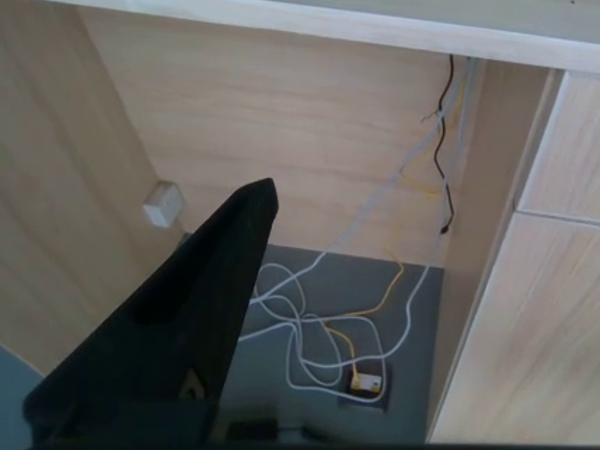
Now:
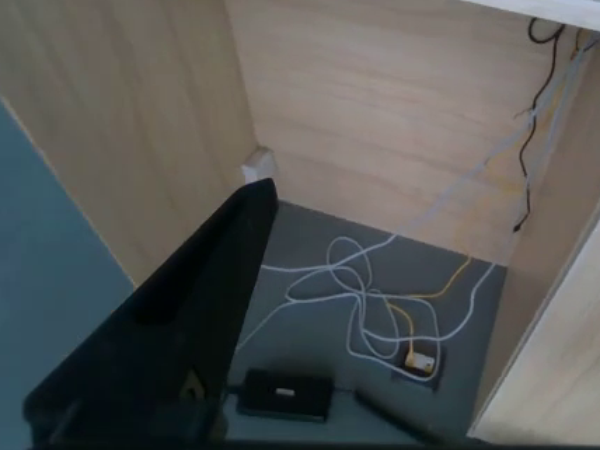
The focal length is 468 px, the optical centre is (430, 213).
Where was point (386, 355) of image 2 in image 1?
[329, 382]
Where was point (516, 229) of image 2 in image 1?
[444, 230]
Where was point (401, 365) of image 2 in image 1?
[347, 389]
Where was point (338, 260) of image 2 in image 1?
[268, 289]
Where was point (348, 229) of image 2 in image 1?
[275, 254]
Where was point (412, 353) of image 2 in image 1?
[357, 375]
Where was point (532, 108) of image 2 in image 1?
[438, 110]
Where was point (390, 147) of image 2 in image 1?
[302, 166]
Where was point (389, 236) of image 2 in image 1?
[318, 255]
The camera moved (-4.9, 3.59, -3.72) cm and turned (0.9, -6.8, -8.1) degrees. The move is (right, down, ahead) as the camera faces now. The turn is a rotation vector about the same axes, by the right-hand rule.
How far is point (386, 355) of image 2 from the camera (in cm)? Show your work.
Same point in image 1: (329, 382)
Lens distortion: small
With the camera's turn undone = (329, 382) rotated by (-0.9, 6.8, 8.1) degrees = (363, 375)
Disparity in x = 363 - 386 = -23 px
Pixels from centre = 363 - 430 = -67 px
Depth = (focal length * move right - pixels from centre * move ahead) / disparity = (468 * (-4.9) - (-67) * (-3.72)) / (-23) = (-2293.2 - 249.24) / (-23) = -2542.44 / (-23) = 110.5 cm
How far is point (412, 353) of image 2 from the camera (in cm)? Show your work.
Same point in image 1: (357, 375)
Lens distortion: small
With the camera's turn undone = (357, 375) rotated by (-0.9, 6.8, 8.1) degrees = (390, 373)
Disparity in x = 390 - 412 = -22 px
Pixels from centre = 390 - 430 = -40 px
Depth = (focal length * move right - pixels from centre * move ahead) / disparity = (468 * (-4.9) - (-40) * (-3.72)) / (-22) = (-2293.2 - 148.8) / (-22) = -2442 / (-22) = 111.0 cm
